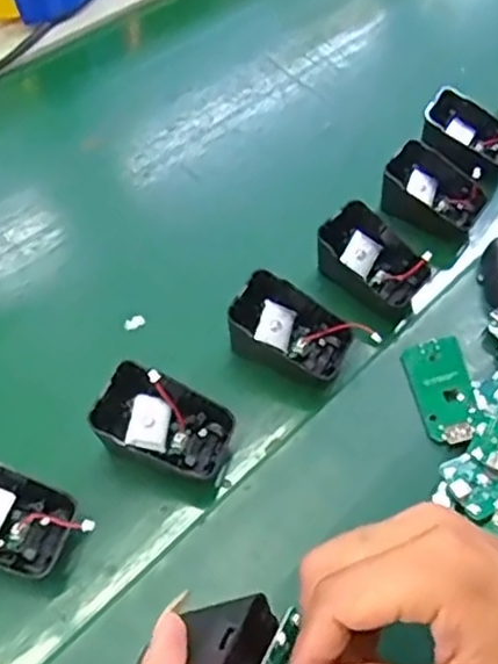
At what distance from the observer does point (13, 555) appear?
13.39 inches

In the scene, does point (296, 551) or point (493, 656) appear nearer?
point (493, 656)

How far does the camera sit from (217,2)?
83.5 centimetres

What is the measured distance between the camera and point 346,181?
1.861 ft

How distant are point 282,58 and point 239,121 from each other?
0.302 feet

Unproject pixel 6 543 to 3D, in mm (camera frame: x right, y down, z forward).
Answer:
(-116, 102, 343)

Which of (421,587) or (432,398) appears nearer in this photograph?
(421,587)

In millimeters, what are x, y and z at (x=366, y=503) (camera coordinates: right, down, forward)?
(60, 88, 358)

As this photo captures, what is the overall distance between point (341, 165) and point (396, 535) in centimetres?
37.6

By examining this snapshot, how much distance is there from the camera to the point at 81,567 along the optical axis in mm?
363

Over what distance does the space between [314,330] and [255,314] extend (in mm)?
39

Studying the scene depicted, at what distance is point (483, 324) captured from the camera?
0.42 meters

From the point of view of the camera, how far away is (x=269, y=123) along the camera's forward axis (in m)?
0.53

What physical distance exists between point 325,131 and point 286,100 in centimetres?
4.5

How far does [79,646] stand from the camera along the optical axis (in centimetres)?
31.2

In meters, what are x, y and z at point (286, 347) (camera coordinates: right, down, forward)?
(0.022, 0.009, 0.403)

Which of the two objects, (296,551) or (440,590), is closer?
(440,590)

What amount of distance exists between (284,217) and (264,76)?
0.399 feet

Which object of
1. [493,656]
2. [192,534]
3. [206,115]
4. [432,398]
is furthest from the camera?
[206,115]

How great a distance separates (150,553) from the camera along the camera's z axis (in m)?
0.35

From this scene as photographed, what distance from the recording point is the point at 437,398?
1.262 ft

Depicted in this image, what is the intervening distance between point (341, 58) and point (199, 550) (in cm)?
43.2

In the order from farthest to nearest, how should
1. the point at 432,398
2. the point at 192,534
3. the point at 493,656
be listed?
the point at 432,398 > the point at 192,534 > the point at 493,656
